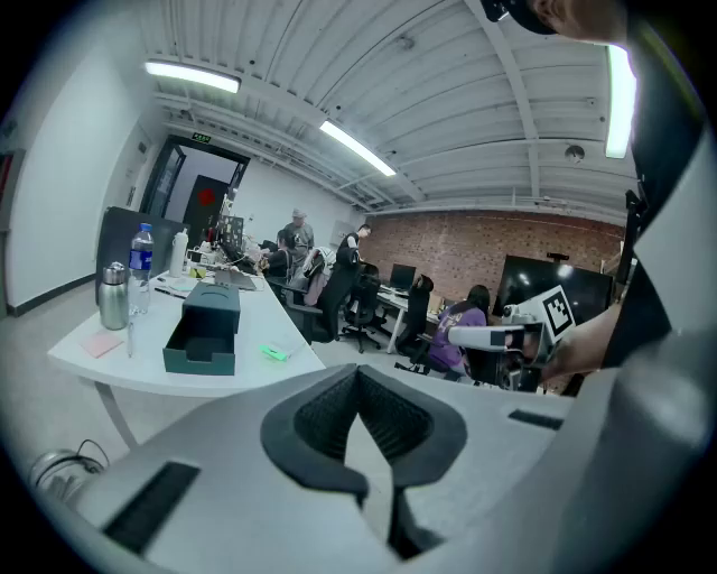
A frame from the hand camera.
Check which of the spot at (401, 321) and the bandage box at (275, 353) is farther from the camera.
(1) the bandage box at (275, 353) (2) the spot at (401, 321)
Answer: (2) the spot at (401, 321)
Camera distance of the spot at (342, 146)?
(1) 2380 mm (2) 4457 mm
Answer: (1) 2380 mm
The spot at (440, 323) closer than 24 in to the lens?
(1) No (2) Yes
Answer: (1) No
